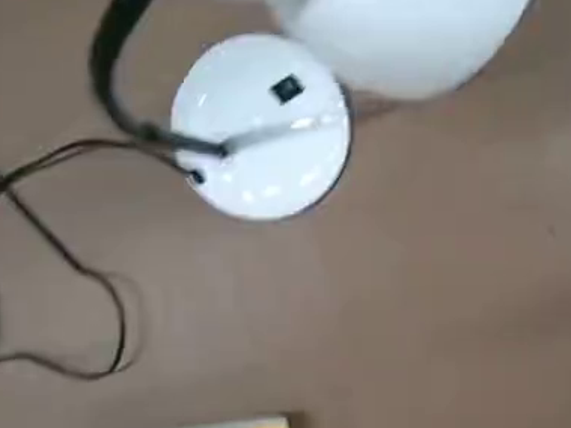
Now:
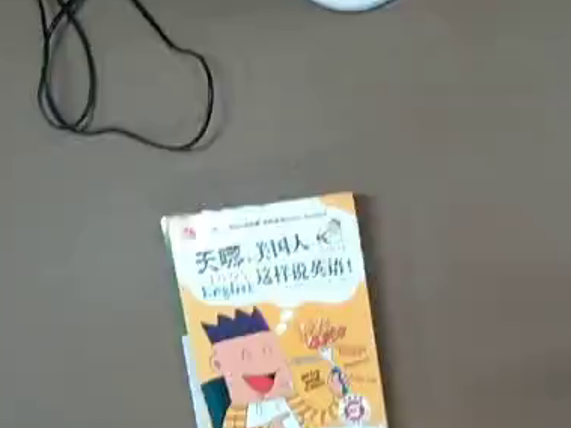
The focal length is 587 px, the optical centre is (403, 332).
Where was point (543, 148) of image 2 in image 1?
[491, 353]
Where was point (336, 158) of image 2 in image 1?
[267, 376]
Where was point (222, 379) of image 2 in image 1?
out of view
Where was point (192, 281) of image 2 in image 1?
out of view
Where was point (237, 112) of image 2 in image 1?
[154, 332]
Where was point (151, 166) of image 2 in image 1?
[66, 393]
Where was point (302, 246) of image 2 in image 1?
out of view
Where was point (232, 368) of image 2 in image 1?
out of view
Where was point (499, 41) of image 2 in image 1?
[434, 243]
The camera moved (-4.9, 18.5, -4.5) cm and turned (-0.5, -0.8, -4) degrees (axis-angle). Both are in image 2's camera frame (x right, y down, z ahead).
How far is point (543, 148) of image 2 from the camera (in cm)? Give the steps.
Same point in image 1: (491, 353)
Lens distortion: small
With the camera's turn undone = (491, 353) rotated by (0.5, 0.8, 4) degrees = (498, 354)
Disparity in y = 354 - 148 = 206 px
Pixels from centre = 354 - 332 = 22 px
Depth = (focal length * move down - pixels from centre * move ahead) / disparity = (587 * 18.5 - 22 * (-4.5)) / 206 = (10859.5 - (-99)) / 206 = 10958.5 / 206 = 53.2 cm
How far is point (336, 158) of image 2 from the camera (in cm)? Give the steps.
Same point in image 1: (267, 376)
Lens distortion: small
With the camera's turn undone = (267, 376) rotated by (0.5, 0.8, 4) degrees = (273, 361)
Disparity in y = 361 - 158 = 203 px
Pixels from centre = 361 - 332 = 29 px
Depth = (focal length * move down - pixels from centre * move ahead) / disparity = (587 * 18.5 - 29 * (-4.5)) / 203 = (10859.5 - (-130.5)) / 203 = 10990 / 203 = 54.1 cm
